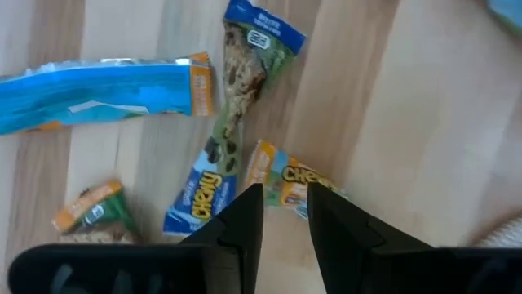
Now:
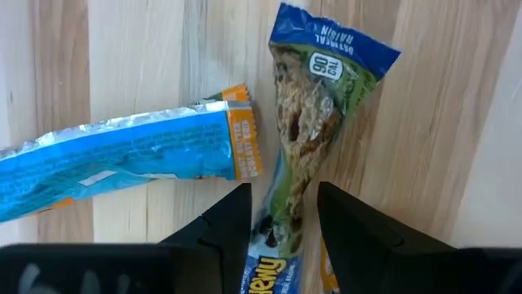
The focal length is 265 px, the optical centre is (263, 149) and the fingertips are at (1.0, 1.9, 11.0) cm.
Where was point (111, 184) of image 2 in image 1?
[92, 115]
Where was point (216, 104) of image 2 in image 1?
[183, 60]
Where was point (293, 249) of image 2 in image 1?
[227, 169]
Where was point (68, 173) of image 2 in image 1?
[62, 96]
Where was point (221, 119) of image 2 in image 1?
[185, 71]
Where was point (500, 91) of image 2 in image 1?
[379, 80]
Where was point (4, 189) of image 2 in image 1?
[5, 104]
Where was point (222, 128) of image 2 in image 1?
[185, 77]
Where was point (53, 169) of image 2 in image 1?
[51, 91]
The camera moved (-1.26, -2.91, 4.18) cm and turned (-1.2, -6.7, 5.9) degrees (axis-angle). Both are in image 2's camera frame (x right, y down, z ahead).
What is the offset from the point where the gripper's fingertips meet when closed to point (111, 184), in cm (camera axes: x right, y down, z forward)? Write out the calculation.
In image 1: (92, 115)
Lens distortion: small
Without the rotation = (92, 115) rotated by (1.2, 6.7, -5.9) degrees = (130, 127)
Parallax in y = 127 − 184 = -57 px
Pixels from centre = 127 − 149 = -22 px
Depth = (focal length × move down − pixels from centre × move ahead) ÷ parallax = (265 × (-2.91) − (-22) × 4.18) ÷ (-57) = (-771.15 − (-91.96)) ÷ (-57) = -679.19 ÷ (-57) = 11.9 cm
Right of the camera = (x − centre x) × depth ÷ focal length = (111 − 263) × 11.9 ÷ 265 = -6.8 cm
Down from the camera = (y − centre y) × depth ÷ focal length = (184 − 149) × 11.9 ÷ 265 = 1.6 cm
From the fingertips = (right, down, depth) − fingertips = (-6.8, 1.6, 11.9) − (1.0, 1.9, 11.0) = (-7.8, -0.3, 0.9) cm
Between the fingers? no
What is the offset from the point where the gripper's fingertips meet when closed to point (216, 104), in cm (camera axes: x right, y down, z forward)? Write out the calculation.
In image 1: (183, 60)
Lens distortion: small
Without the rotation = (183, 60) rotated by (1.2, 6.7, -5.9) degrees = (207, 63)
Parallax in y = 63 − 104 = -41 px
Pixels from centre = 63 − 149 = -86 px
Depth = (focal length × move down − pixels from centre × move ahead) ÷ parallax = (265 × (-2.91) − (-86) × 4.18) ÷ (-41) = (-771.15 − (-359.48)) ÷ (-41) = -411.67 ÷ (-41) = 10.0 cm
Right of the camera = (x − centre x) × depth ÷ focal length = (216 − 263) × 10.0 ÷ 265 = -1.8 cm
Down from the camera = (y − centre y) × depth ÷ focal length = (104 − 149) × 10.0 ÷ 265 = -1.7 cm
From the fingertips = (right, down, depth) − fingertips = (-1.8, -1.7, 10.0) − (1.0, 1.9, 11.0) = (-2.8, -3.6, -1.0) cm
Between the fingers? no
